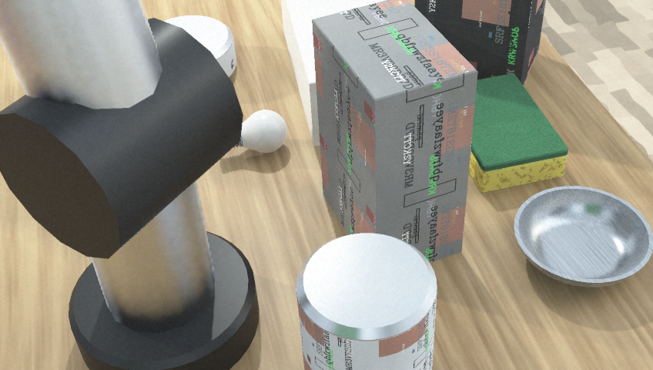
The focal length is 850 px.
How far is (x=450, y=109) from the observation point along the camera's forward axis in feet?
1.68

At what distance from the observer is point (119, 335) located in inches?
20.49

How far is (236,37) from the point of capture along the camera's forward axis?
32.62 inches

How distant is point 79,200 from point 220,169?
0.27 m

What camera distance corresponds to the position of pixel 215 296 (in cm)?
54.0

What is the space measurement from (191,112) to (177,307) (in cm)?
13.3

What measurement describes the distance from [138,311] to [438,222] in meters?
0.20

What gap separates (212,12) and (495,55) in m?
0.30

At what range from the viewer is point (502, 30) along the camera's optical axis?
2.327 feet

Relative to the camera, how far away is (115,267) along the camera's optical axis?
0.48 m

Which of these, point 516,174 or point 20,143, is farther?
point 516,174

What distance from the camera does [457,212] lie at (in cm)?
57.6

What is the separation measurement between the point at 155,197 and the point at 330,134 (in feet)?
0.60

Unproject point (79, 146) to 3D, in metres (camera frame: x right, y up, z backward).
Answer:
(-0.115, 0.018, -0.399)

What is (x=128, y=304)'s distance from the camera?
19.87 inches

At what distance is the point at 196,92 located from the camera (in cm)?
44.5

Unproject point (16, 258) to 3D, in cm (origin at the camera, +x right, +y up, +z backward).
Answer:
(-22.6, -5.4, -62.1)

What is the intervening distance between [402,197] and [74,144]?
0.22 meters

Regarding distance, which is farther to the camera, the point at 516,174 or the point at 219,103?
the point at 516,174

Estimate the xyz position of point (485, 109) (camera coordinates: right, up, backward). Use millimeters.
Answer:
(127, 61, -682)

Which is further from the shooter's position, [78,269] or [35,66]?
[78,269]

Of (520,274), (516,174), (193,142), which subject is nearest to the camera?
(193,142)

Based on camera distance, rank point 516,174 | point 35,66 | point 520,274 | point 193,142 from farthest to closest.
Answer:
point 516,174, point 520,274, point 193,142, point 35,66
